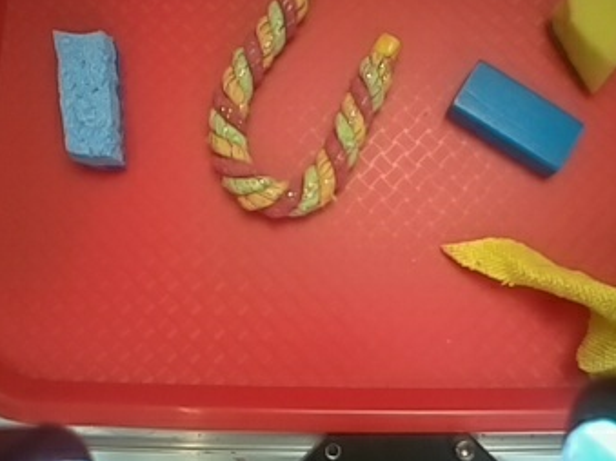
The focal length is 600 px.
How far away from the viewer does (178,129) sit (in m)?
0.301

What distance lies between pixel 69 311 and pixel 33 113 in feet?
0.334

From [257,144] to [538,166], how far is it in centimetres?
13.7

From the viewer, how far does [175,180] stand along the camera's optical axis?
11.73 inches

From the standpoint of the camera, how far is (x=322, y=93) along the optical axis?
0.981ft

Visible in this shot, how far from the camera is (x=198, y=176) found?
29.7 centimetres

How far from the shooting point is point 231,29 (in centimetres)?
30.5

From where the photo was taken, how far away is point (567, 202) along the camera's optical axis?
288mm

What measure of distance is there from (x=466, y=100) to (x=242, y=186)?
0.373 ft

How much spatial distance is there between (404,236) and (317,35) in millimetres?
111

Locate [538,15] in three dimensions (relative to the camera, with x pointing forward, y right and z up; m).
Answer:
(0.299, 0.119, 0.112)

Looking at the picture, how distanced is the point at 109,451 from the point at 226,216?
0.407 ft

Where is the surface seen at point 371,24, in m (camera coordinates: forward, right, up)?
(0.302, 0.032, 0.105)

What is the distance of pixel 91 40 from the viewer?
0.291m

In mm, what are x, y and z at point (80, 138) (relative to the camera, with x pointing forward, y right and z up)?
(284, -106, 43)

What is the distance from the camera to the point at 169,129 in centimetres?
30.1

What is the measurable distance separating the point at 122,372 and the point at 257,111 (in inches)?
5.60

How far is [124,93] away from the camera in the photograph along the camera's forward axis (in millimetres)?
304
